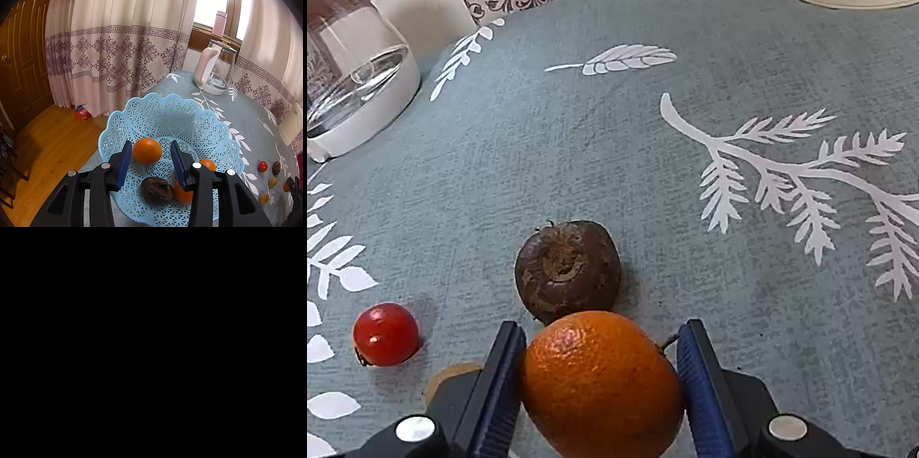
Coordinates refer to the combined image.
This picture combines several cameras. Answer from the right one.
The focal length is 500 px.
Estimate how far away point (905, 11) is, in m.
0.26
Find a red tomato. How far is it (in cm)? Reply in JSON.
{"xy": [385, 335], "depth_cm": 19.6}
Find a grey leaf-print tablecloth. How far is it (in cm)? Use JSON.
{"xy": [769, 62], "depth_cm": 26.4}
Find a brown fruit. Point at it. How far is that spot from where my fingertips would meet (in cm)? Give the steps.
Where the fingertips would meet: at (606, 344), depth ~ 12.9 cm
Brown fruit: at (568, 270), depth ~ 18.1 cm
Ahead = object depth - fingertip depth = 18.1 - 12.9 = 5.2 cm
Right of the fingertips ~ -1.3 cm
Down from the fingertips ~ -1.3 cm
Straight-line distance = sqrt(ahead**2 + right**2 + down**2) = sqrt(5.2**2 + (-1.3)**2 + (-1.3)**2) = 5.5 cm
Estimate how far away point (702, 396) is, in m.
0.09
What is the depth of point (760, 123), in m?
0.23
